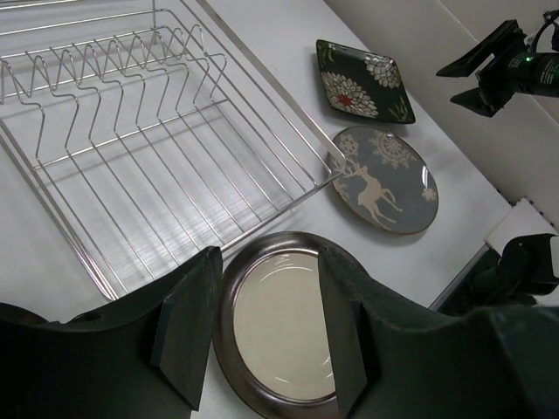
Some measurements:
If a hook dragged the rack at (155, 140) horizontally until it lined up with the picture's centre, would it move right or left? Right.
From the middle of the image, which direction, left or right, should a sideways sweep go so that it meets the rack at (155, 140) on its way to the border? Left.
